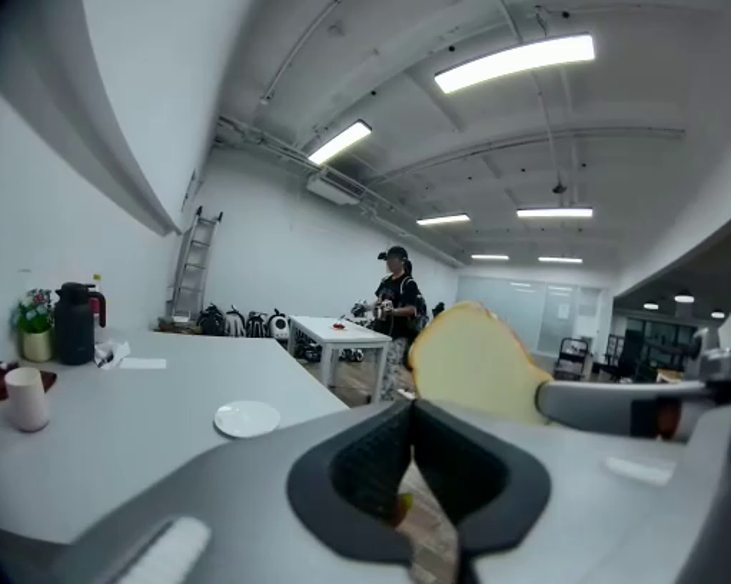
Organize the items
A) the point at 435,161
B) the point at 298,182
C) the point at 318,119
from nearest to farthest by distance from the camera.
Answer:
1. the point at 318,119
2. the point at 435,161
3. the point at 298,182

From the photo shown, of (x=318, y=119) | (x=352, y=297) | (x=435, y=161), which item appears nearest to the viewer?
(x=318, y=119)

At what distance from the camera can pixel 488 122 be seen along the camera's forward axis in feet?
6.11

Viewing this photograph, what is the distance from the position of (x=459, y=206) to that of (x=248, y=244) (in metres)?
4.06

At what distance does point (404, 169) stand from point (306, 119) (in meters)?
1.63

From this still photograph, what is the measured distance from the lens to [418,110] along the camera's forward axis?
200.4 cm

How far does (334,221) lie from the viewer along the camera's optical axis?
150.61 inches

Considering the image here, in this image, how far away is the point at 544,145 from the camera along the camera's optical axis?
6.244ft

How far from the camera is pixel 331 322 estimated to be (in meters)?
1.77

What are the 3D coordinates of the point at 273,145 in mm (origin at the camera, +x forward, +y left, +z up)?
(2621, 1318, 1984)

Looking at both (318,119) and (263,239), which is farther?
(263,239)

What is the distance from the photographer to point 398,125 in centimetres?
229.8

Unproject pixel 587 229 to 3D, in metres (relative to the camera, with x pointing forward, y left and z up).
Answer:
(3.251, -4.924, 1.464)

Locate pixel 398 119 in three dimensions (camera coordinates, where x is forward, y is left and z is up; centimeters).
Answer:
(220.3, -32.1, 209.6)

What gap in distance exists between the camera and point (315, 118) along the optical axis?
2220 millimetres

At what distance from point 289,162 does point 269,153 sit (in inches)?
13.58

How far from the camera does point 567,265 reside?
13.166 ft

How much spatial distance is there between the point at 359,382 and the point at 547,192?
428.4 centimetres

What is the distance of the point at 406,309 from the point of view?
1.66 m

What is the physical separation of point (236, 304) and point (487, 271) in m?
5.64

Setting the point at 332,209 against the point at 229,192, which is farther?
the point at 332,209

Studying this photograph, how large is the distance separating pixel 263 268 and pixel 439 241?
13.542ft

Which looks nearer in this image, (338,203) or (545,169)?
(545,169)
